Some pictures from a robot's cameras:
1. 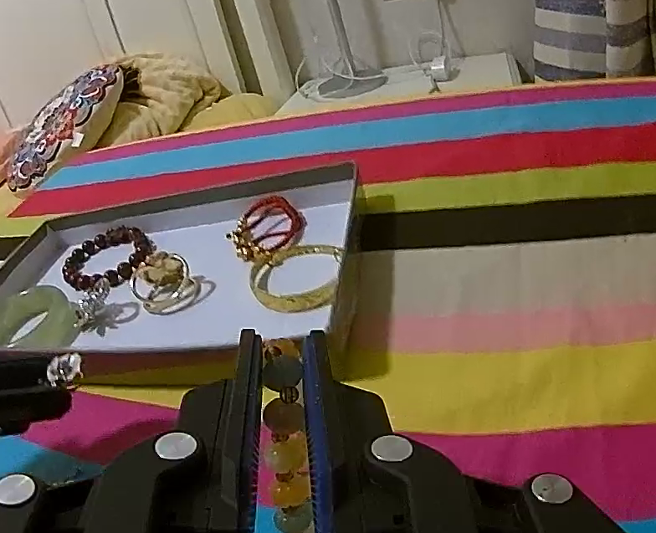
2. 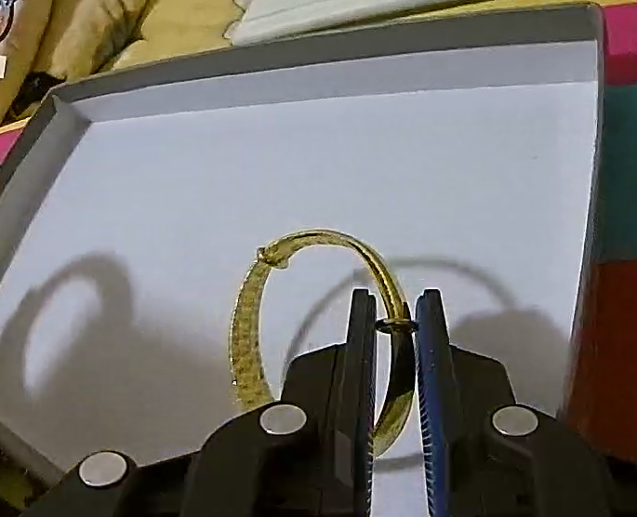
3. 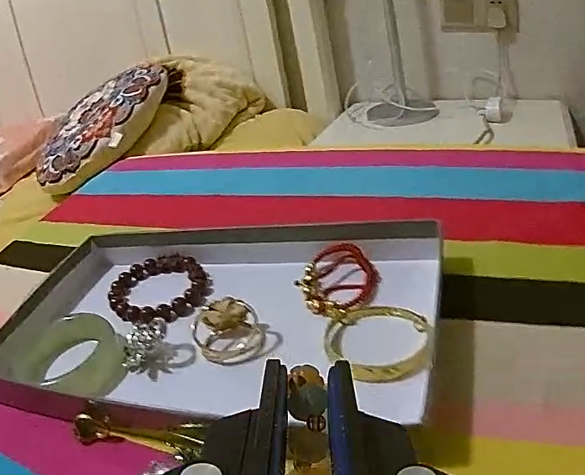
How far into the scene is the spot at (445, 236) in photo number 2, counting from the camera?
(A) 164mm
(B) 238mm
A
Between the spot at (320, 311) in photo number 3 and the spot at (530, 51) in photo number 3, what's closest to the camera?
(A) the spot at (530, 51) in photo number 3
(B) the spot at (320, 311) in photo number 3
B
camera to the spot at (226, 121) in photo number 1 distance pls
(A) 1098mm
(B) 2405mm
A
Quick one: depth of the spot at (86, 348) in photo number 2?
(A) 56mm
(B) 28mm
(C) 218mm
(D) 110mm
C
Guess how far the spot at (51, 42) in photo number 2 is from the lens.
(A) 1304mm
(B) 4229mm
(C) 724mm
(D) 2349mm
C
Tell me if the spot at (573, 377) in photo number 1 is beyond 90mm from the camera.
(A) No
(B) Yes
B
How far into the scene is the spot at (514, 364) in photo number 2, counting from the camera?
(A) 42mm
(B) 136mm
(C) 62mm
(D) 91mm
B
